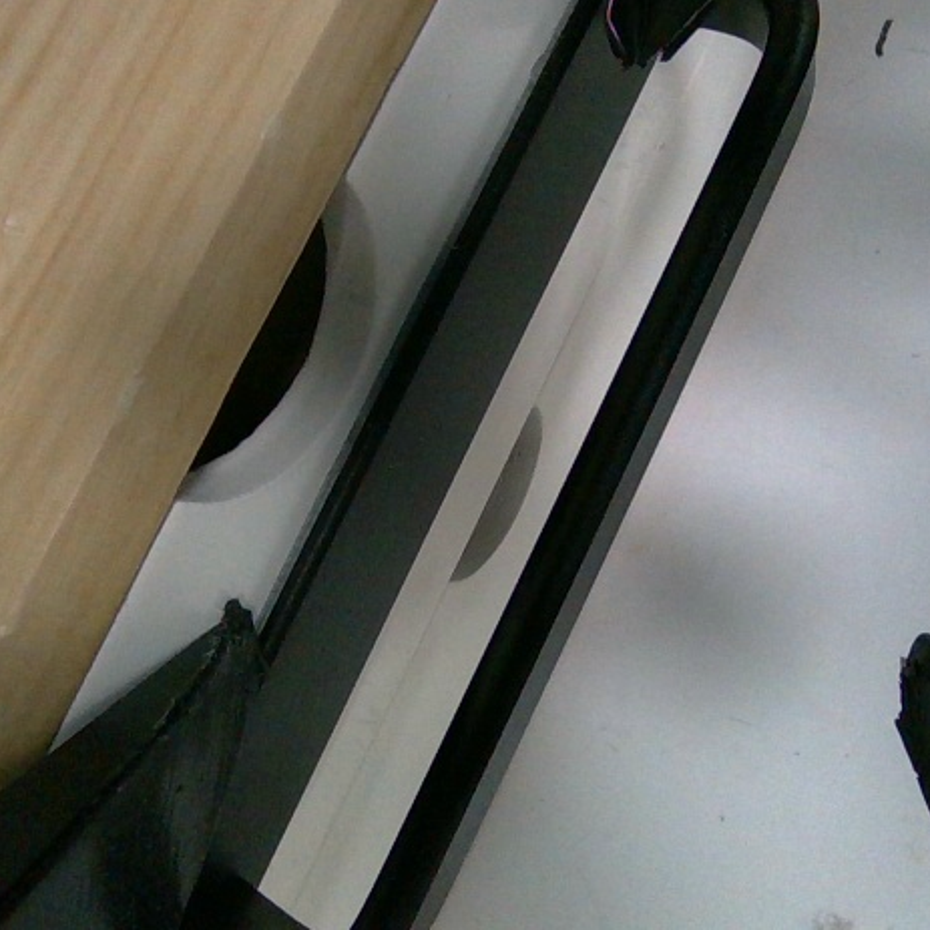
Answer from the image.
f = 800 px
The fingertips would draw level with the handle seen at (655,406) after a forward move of 0.9in.
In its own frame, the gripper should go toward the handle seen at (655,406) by 0.5in right and 0.8in up.
